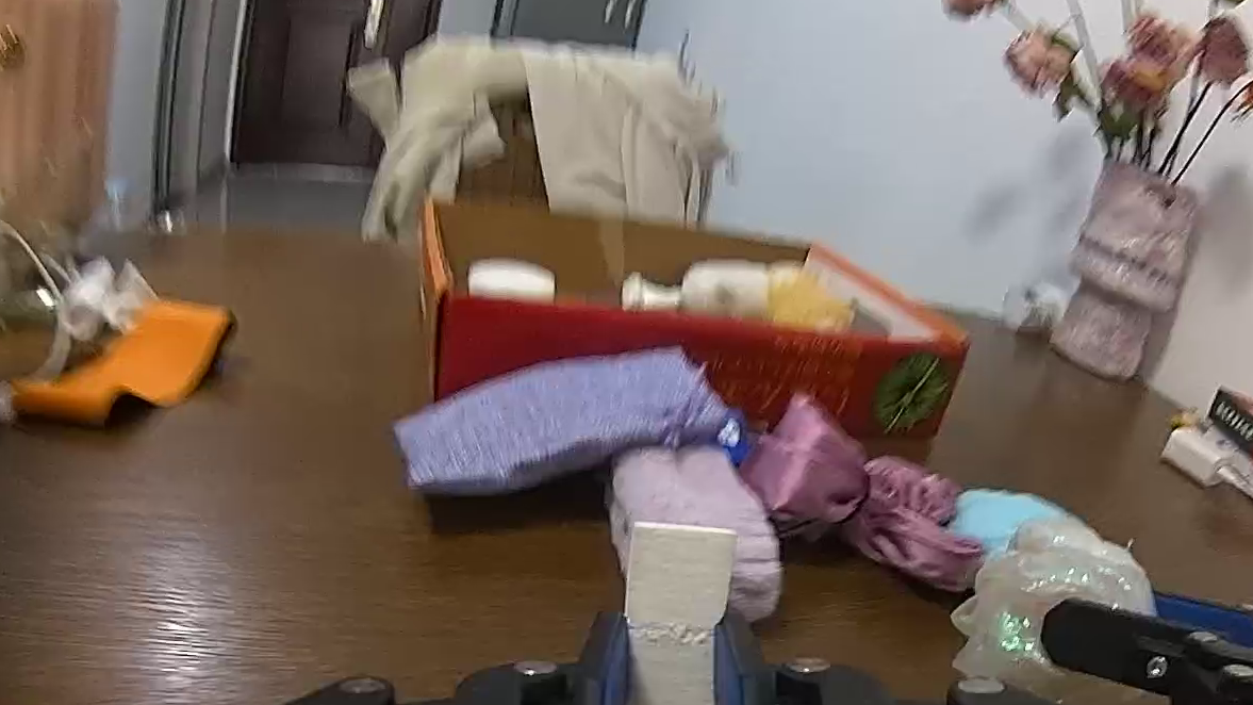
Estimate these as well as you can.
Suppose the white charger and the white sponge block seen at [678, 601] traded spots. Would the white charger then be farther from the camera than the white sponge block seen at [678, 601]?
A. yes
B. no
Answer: B. no
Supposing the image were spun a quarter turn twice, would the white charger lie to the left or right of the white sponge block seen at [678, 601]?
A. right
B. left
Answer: B. left
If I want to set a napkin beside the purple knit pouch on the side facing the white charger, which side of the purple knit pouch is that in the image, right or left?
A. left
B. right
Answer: B. right
